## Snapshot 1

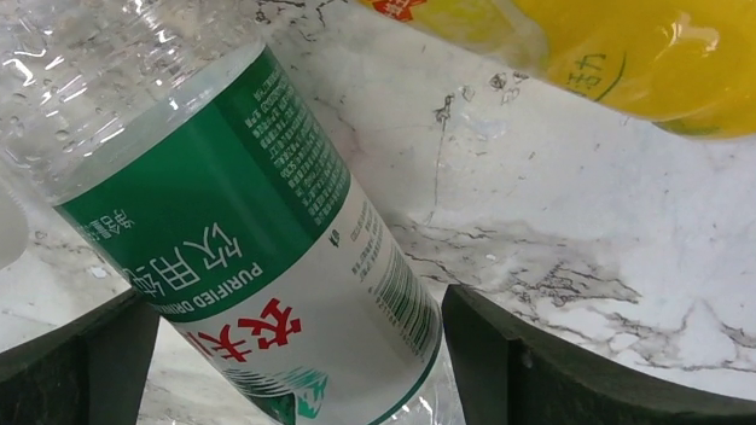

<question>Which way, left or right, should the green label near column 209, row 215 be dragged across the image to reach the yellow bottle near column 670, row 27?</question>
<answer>right</answer>
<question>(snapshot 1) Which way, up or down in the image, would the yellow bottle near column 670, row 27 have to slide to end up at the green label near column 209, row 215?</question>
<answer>down</answer>
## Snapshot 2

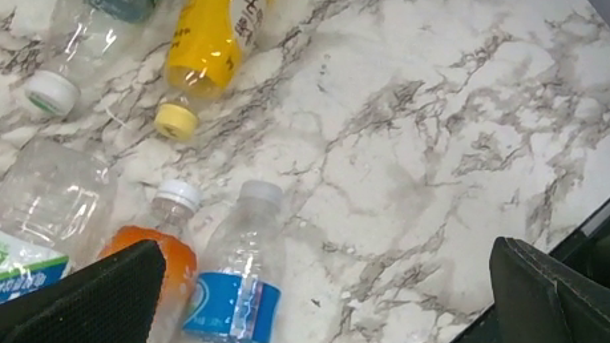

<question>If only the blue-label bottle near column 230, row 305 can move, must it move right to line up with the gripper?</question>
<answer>yes</answer>
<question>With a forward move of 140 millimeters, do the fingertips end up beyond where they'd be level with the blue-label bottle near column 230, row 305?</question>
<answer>yes</answer>
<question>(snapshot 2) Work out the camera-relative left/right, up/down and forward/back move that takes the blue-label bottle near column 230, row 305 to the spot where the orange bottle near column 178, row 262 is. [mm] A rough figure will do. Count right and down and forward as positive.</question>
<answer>(-35, -27, 4)</answer>
